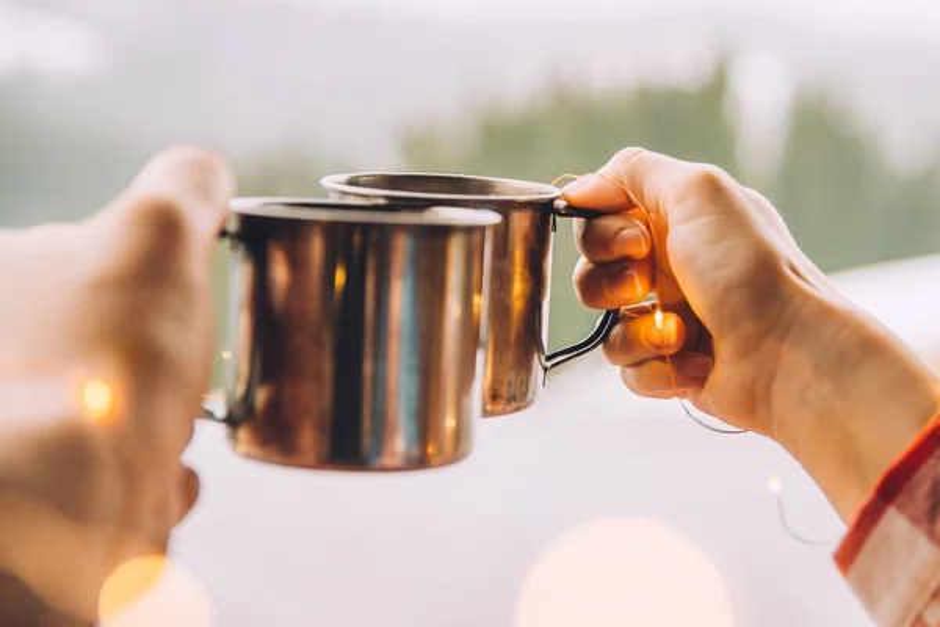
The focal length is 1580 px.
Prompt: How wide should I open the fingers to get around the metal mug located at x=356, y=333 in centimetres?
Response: 8.6

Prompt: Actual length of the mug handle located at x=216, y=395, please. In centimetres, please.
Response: 6.4

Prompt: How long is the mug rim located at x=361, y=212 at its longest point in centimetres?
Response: 8.5

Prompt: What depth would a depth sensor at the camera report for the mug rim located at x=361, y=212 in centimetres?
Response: 49.4

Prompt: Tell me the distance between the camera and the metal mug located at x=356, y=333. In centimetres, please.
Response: 47.6

